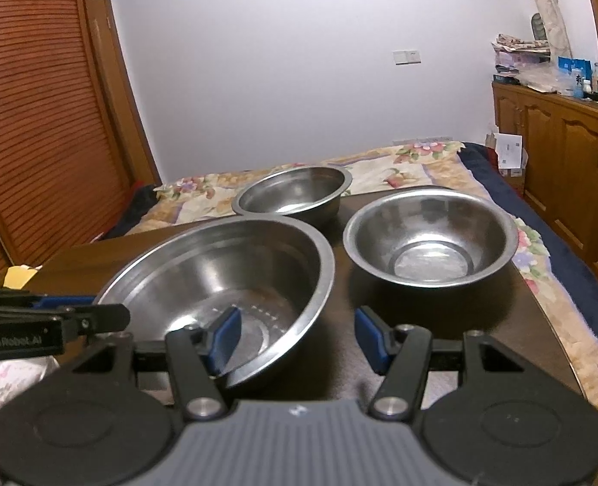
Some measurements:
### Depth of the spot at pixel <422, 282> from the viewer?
17.7 cm

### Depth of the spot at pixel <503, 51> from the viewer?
139.7 cm

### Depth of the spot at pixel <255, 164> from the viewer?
222.7 cm

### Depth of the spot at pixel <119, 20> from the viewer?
170.8 cm

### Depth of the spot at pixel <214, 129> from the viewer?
212.2 cm

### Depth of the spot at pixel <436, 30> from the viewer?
155.9 cm

